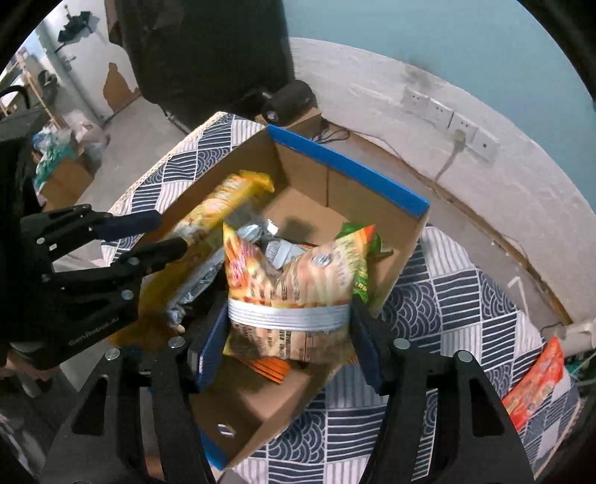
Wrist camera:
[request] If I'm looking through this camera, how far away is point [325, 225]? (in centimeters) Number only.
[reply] 31.7
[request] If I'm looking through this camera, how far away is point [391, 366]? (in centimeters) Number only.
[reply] 6.6
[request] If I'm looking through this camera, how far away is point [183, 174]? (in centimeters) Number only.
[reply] 40.6
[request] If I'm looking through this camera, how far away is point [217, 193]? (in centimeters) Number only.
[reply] 21.5
